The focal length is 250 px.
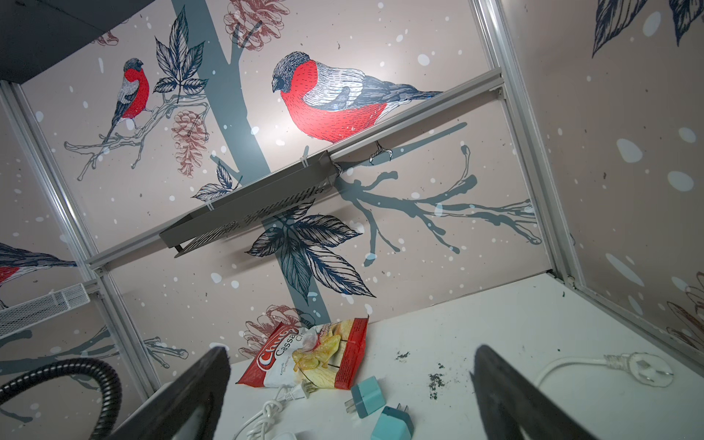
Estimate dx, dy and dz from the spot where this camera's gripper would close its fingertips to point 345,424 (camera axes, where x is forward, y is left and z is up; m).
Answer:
(0.291, 0.007, -0.254)

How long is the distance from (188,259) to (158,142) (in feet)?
1.066

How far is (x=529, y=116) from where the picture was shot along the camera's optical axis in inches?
19.70

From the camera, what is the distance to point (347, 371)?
46.7 centimetres

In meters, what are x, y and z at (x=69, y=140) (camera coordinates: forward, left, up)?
(0.730, 0.835, 0.208)

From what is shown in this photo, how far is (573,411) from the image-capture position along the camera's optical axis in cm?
28.4

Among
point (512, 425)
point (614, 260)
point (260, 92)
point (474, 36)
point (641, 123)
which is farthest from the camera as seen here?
point (260, 92)

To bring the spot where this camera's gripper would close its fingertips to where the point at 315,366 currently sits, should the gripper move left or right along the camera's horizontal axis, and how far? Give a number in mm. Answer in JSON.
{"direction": "left", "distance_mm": 71}

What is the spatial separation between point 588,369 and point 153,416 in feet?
1.513

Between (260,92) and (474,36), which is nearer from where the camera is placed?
(474,36)

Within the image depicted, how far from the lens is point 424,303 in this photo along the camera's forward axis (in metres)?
0.638

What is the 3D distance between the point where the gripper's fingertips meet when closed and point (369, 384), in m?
0.375

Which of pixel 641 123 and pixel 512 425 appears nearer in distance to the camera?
pixel 512 425

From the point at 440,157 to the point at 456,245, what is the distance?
203 mm

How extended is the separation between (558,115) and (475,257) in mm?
317

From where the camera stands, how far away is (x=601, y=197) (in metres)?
0.390

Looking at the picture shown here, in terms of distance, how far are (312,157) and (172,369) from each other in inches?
31.11

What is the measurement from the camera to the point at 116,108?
70.3 cm

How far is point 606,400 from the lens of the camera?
281 mm

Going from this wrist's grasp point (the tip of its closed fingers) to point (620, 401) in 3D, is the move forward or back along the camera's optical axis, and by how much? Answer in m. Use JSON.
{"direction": "forward", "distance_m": 0.180}

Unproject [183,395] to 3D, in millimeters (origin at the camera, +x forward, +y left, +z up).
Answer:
(70, 47, -47)

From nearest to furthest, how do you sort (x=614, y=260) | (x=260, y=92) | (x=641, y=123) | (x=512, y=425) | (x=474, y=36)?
(x=512, y=425)
(x=641, y=123)
(x=614, y=260)
(x=474, y=36)
(x=260, y=92)

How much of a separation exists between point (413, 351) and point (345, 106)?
53.0 centimetres

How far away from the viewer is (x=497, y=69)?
0.501 m

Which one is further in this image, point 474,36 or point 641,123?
point 474,36

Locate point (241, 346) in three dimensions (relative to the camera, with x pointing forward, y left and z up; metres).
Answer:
(0.743, 0.328, -0.367)

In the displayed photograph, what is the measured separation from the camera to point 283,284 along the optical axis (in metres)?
0.701
